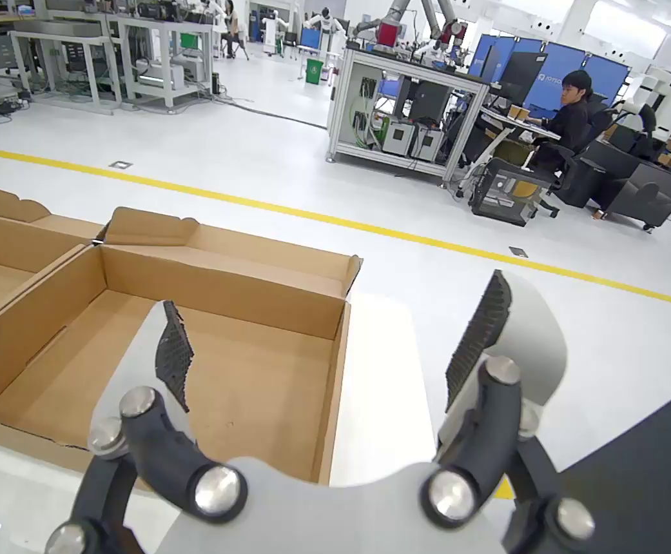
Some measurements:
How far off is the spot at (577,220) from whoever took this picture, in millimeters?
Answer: 3115 mm
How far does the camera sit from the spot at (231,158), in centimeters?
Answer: 262.1 cm
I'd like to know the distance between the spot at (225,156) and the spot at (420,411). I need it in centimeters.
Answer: 278.1 cm
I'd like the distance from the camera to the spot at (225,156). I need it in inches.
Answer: 104.1 in
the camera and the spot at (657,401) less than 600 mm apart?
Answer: No
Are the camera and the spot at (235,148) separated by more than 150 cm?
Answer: Yes
